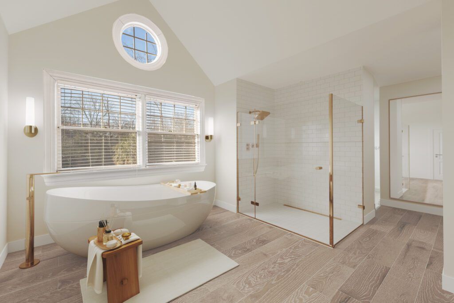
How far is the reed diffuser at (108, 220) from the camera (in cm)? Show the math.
Edge pixels: (111, 204), (106, 229)
True span ≈ 23.0 cm
Apparent span = √((111 - 106)² + (229 - 204)²) = 25 px
Focal length ≈ 200 px
Distance = focal length × true span / apparent span = 200 × 23.0 / 25 = 184.0 cm
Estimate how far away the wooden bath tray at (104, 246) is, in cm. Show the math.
Edge pixels: (89, 243), (121, 243)
True span ≈ 26.2 cm
Apparent span = 121 - 89 = 32 px
Distance = focal length × true span / apparent span = 200 × 26.2 / 32 = 163.8 cm
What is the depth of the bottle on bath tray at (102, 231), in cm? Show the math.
Edge pixels: (103, 220), (99, 242)
True span ≈ 19.4 cm
Apparent span = √((103 - 99)² + (242 - 220)²) = 22 px
Distance = focal length × true span / apparent span = 200 × 19.4 / 22 = 176.4 cm
